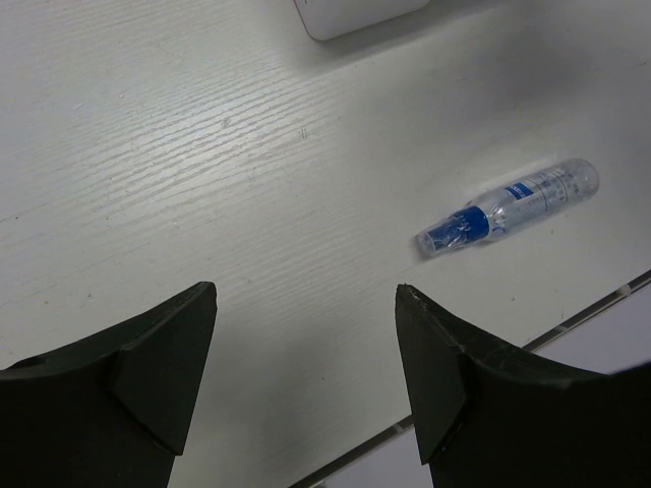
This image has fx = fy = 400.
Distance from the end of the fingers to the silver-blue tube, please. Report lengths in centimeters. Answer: I estimate 17.4 cm.
